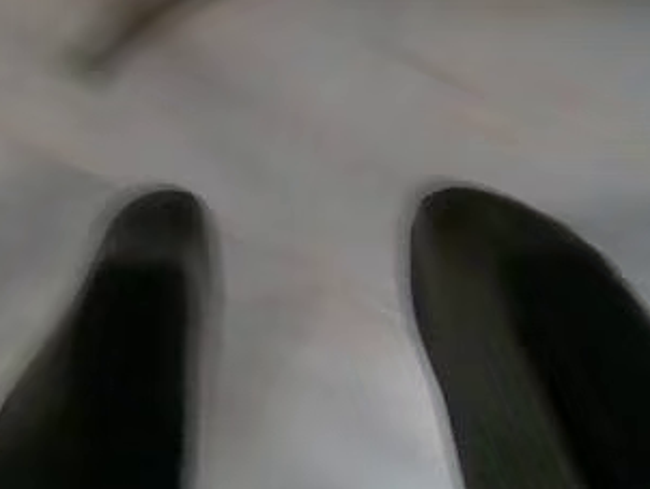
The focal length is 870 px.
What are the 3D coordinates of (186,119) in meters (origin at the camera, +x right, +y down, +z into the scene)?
(-0.124, -0.110, 0.761)

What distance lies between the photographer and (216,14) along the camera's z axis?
77.0cm

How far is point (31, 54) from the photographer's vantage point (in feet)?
2.51

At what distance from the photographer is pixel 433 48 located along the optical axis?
31.17 inches

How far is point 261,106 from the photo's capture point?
76.5cm

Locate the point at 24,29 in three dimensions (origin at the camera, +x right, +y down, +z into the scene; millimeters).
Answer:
(-279, -199, 767)

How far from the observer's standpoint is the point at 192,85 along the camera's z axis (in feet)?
2.51

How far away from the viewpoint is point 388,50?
2.576 ft

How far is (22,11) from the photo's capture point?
0.77m

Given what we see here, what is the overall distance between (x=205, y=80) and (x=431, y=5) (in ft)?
0.71

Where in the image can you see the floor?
(229, 22)

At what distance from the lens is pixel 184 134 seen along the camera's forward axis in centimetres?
75.9
